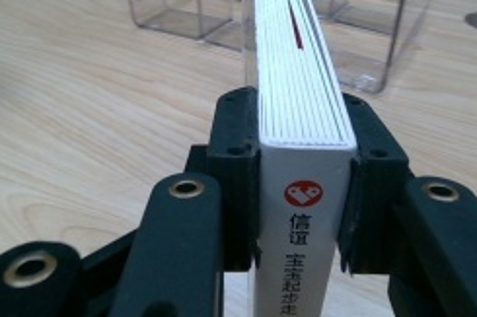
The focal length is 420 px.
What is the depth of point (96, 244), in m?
0.207
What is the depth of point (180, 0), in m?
0.429
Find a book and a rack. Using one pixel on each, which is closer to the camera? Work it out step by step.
Book: at (291, 61), depth ≈ 9.8 cm
Rack: at (357, 8), depth ≈ 42.9 cm
Comparison: 9.8 < 42.9
Closer to the camera: book
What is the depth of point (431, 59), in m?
0.346
